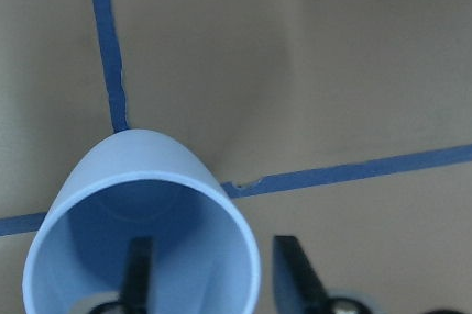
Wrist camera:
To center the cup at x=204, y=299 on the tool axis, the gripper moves 0.001 meters to the left and 0.031 meters down.
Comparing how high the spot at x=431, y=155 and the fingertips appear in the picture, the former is higher.
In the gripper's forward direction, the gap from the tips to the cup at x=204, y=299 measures 0.037 meters.
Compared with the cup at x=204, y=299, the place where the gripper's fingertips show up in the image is higher.
